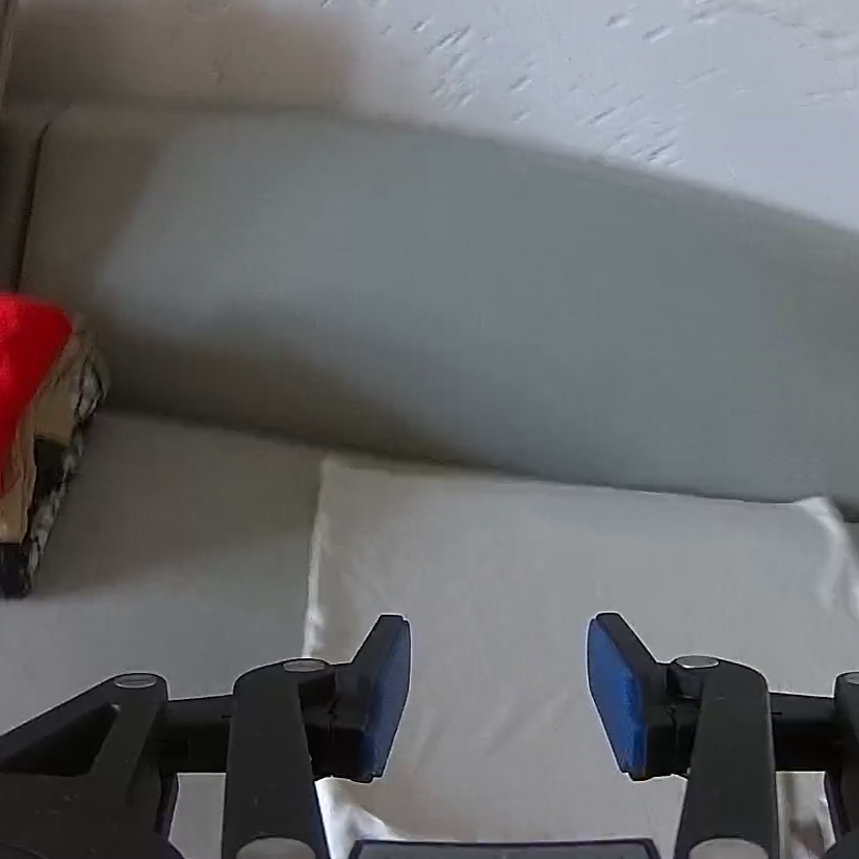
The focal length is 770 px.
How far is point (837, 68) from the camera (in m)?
0.433
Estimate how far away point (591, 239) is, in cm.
45.0
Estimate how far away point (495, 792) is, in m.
0.301
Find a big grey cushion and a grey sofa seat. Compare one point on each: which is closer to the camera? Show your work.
Big grey cushion: pixel (392, 291), depth ≈ 44.3 cm
Grey sofa seat: pixel (179, 550), depth ≈ 37.0 cm
Compare the depths: 37.0 < 44.3
Closer: grey sofa seat
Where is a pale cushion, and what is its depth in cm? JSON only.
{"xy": [496, 569], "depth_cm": 40.5}
